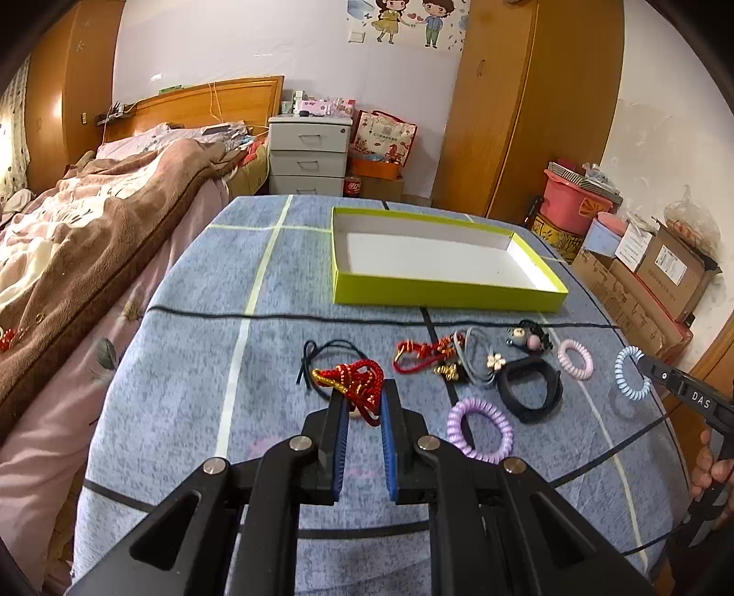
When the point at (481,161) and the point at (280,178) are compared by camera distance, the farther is the point at (280,178).
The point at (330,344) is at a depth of 21.1 centimetres.
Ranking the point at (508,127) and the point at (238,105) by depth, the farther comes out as the point at (238,105).
